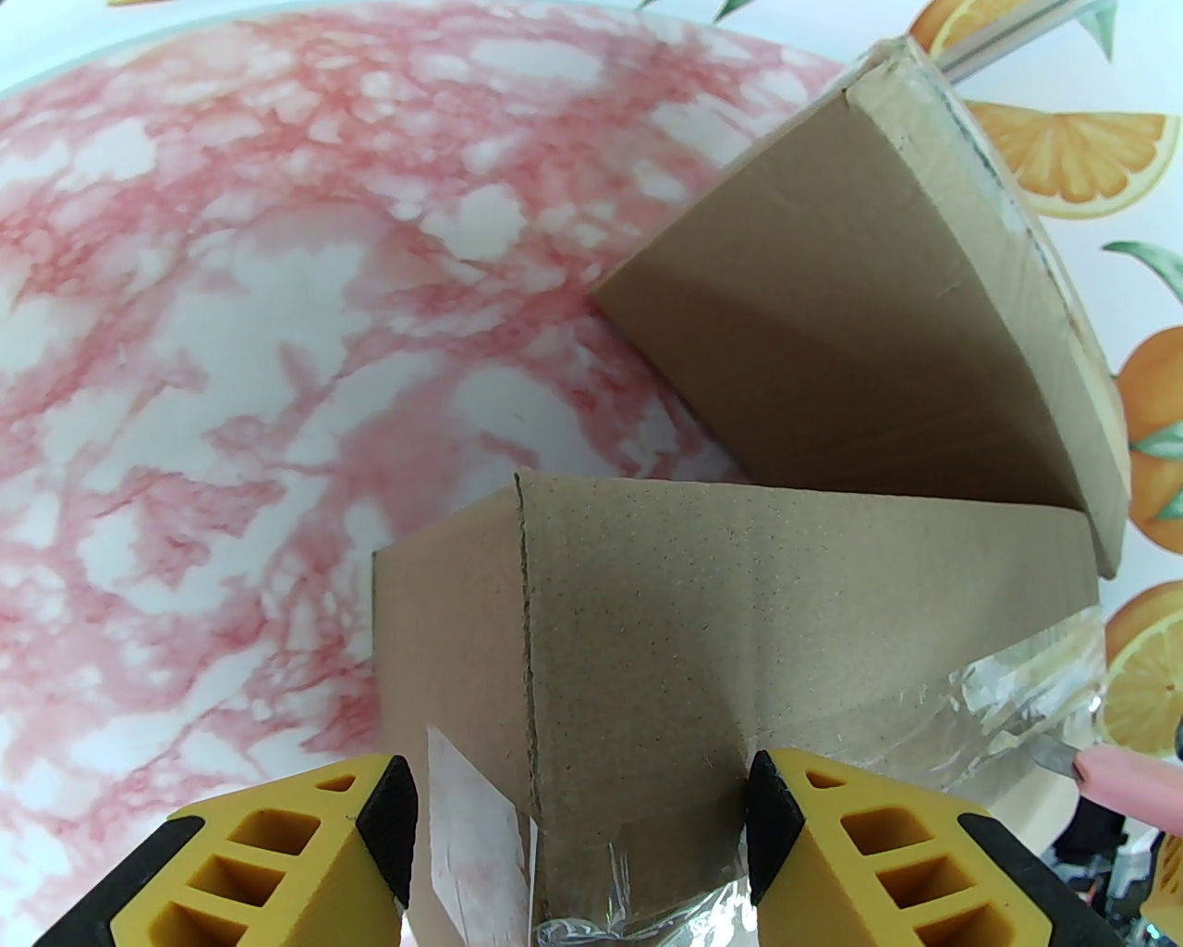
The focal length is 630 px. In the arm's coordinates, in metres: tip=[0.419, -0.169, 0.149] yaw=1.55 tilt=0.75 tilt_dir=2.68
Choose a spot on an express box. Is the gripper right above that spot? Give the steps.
Express box: pixel (646, 630)
Spot straight below the gripper: (542, 764)
Error right in the picture ≈ 0.011 m
Error up in the picture ≈ 0.022 m
Picture right, in the arm's axes = (cos(yaw), sin(yaw)) = (cos(1.55), sin(1.55)) = (0.021, 1.000)
Picture up, in the arm's axes = (-sin(yaw), cos(yaw)) = (-1.000, 0.021)
Move = error right × picture right + error up × picture up = 0.011 × (0.021, 1.000) + 0.022 × (-1.000, 0.021) = (-0.022, 0.011) m
New position = tip + move = (0.419, -0.169) + (-0.022, 0.011) = (0.397, -0.158) m
Length of the move = √((-0.022)² + 0.011²) = 0.025 m
Lined up (within 0.02 m)? 0.025 ≥ 0.02, so no
